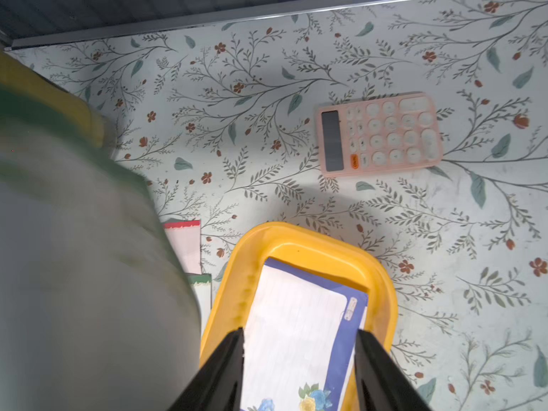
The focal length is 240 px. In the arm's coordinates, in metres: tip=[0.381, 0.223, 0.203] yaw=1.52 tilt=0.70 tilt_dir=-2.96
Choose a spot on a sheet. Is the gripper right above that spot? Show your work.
Sheet: at (295, 326)
Where the gripper would land: (333, 295)
Offset right in the picture ≈ -0.043 m
Offset up in the picture ≈ -0.033 m
Picture right, in the arm's axes = (cos(yaw), sin(yaw)) = (cos(1.52), sin(1.52)) = (0.051, 0.999)
Picture up, in the arm's axes = (-sin(yaw), cos(yaw)) = (-0.999, 0.051)
Move = offset right × picture right + offset up × picture up = -0.043 × (0.051, 0.999) + (-0.033) × (-0.999, 0.051) = (0.031, -0.045) m
New position = tip + move = (0.381, 0.223) + (0.031, -0.045) = (0.412, 0.178) m
Distance to move = √(0.031² + (-0.045)²) = 0.055 m
Lined up (within 0.02 m)? 0.055 ≥ 0.02, so no
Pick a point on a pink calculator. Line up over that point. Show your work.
Pink calculator: at (379, 134)
Where the gripper would land: (333, 295)
Offset right in the picture ≈ 0.057 m
Offset up in the picture ≈ 0.173 m
Picture right, in the arm's axes = (cos(yaw), sin(yaw)) = (cos(1.52), sin(1.52)) = (0.051, 0.999)
Picture up, in the arm's axes = (-sin(yaw), cos(yaw)) = (-0.999, 0.051)
Move = offset right × picture right + offset up × picture up = 0.057 × (0.051, 0.999) + 0.173 × (-0.999, 0.051) = (-0.170, 0.066) m
New position = tip + move = (0.381, 0.223) + (-0.170, 0.066) = (0.211, 0.289) m
Distance to move = √((-0.170)² + 0.066²) = 0.182 m
Lined up before the move (within 0.02 m)? 0.182 ≥ 0.02, so no
